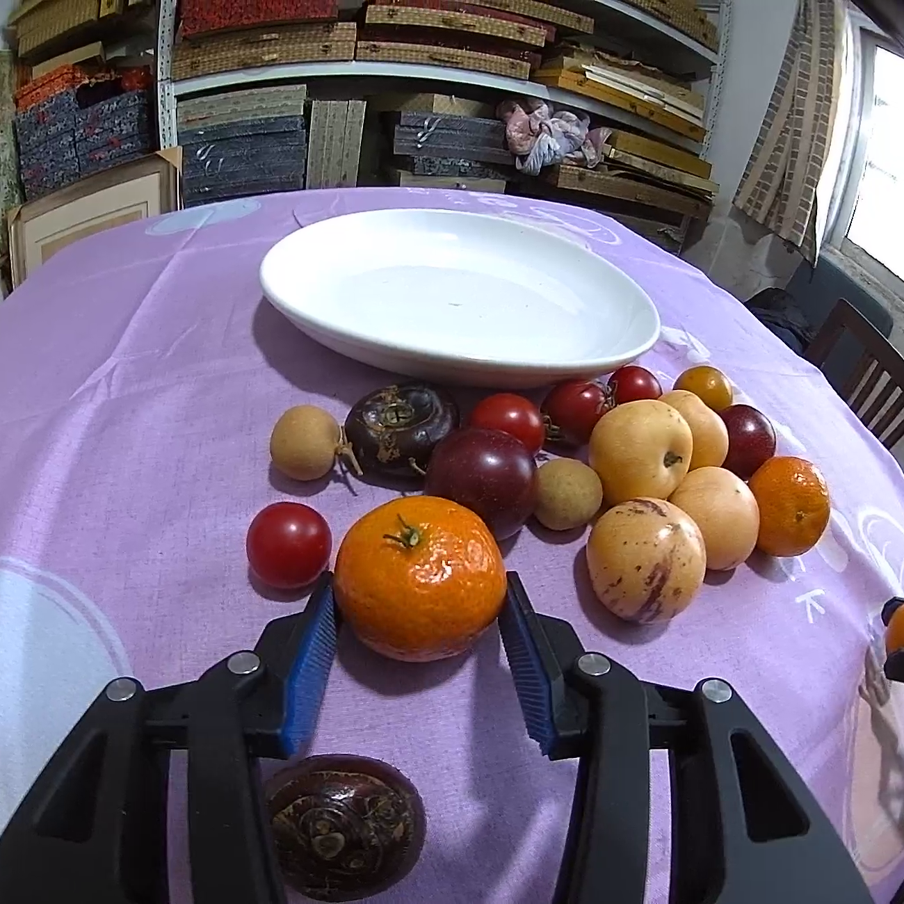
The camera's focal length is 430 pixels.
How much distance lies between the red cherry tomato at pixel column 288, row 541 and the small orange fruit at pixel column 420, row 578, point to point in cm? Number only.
4.8
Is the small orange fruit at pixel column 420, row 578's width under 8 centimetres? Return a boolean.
True
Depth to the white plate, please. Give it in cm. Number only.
27.0
